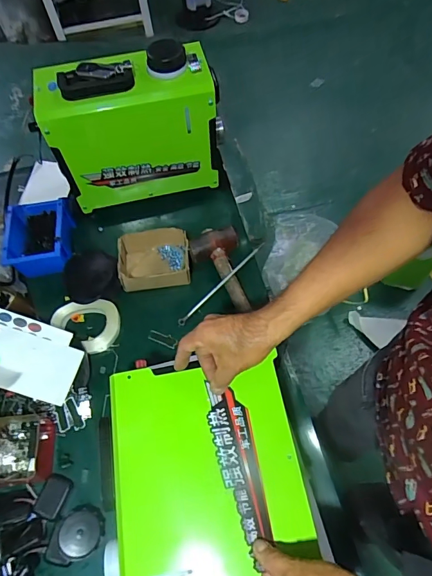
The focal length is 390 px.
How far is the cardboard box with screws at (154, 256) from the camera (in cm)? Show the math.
Edge pixels: (117, 260), (189, 260)
Real span ≈ 14.1 cm
Span in pixels = 189 − 117 = 72 px
Distance = focal length × real span / span in pixels = 390 × 14.1 / 72 = 76.4 cm
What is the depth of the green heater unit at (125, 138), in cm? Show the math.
Edge pixels: (33, 128), (218, 91)
Real span ≈ 36.2 cm
Span in pixels = √((218 − 33)² + (128 − 91)²) = 189 px
Distance = focal length × real span / span in pixels = 390 × 36.2 / 189 = 74.7 cm
